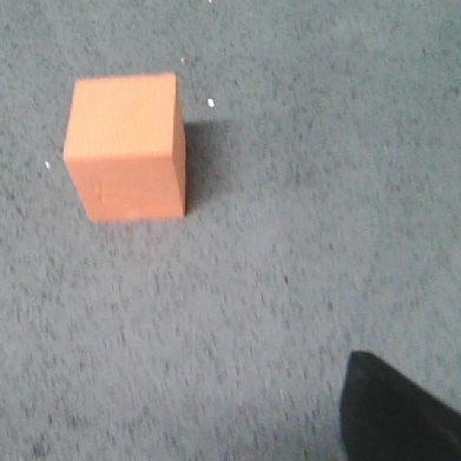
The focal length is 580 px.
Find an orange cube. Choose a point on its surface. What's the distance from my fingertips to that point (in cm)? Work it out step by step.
Where the fingertips would meet: at (171, 401), depth ≈ 11.7 cm
Orange cube: at (125, 150), depth ≈ 31.0 cm
Ahead = object depth − fingertip depth = 31.0 − 11.7 = 19.3 cm
Right of the fingertips ≈ -2.0 cm
Down from the fingertips ≈ -8.1 cm
Distance = √(ahead² + right² + down²) = √(19.3² + (-2.0)² + (-8.1)²) = 21.0 cm
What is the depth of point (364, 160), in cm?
36.0
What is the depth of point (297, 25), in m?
0.43
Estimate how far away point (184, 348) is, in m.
0.31
